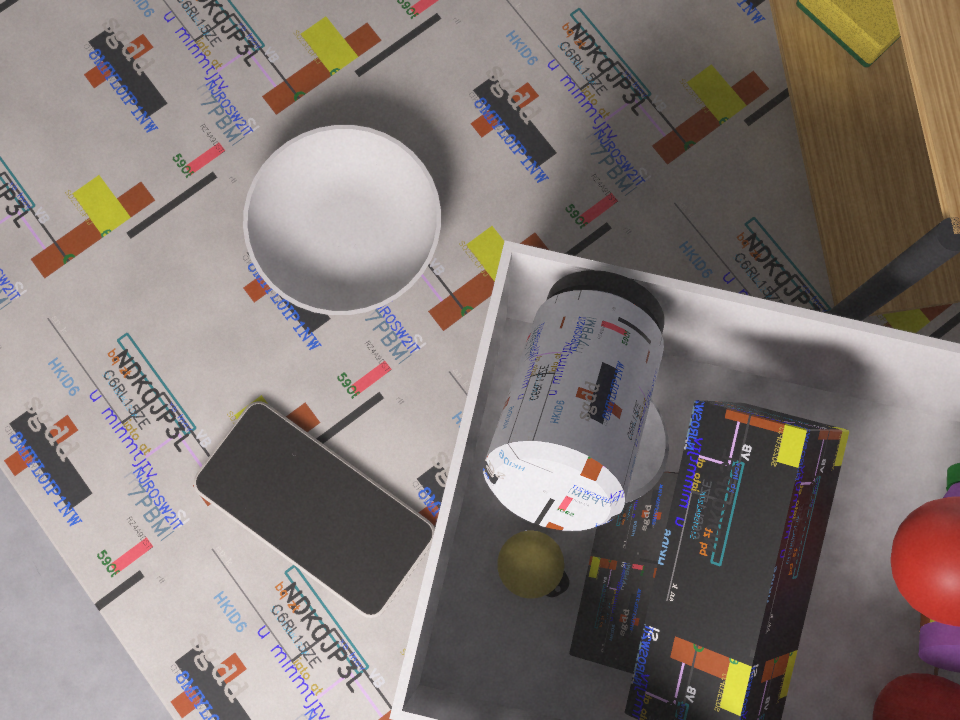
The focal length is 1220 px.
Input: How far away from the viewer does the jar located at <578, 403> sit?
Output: 599 millimetres
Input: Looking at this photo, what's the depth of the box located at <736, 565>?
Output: 650 millimetres
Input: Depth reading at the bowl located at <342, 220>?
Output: 841 millimetres
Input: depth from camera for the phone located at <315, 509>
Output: 801 millimetres
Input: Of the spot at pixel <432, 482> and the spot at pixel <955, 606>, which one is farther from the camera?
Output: the spot at pixel <432, 482>
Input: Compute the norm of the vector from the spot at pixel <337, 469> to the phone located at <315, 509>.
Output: 30 millimetres
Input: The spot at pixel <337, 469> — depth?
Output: 806 millimetres
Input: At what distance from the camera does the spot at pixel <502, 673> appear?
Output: 787 millimetres
